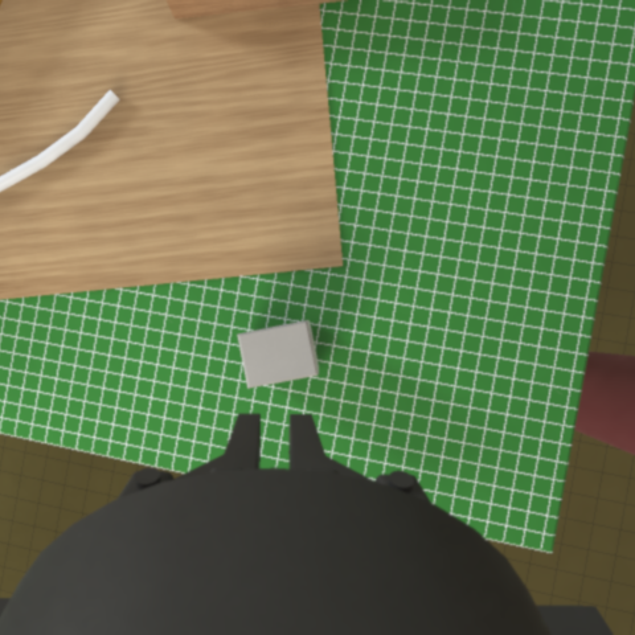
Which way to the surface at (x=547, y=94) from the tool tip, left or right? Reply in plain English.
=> Should be right.
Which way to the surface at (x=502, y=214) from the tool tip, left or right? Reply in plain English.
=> Should be right.
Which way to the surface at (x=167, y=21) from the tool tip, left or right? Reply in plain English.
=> Should be left.
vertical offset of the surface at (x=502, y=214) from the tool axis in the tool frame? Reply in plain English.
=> Just 2.4 cm up.
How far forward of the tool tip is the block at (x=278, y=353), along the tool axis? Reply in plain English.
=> Around 9.5 cm to go.
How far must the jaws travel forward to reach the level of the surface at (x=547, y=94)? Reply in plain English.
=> Around 17.1 cm forward.
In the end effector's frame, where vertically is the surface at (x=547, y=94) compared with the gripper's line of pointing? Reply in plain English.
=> Approximately 8.0 cm up.
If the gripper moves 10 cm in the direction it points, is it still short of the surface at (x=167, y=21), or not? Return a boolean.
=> True
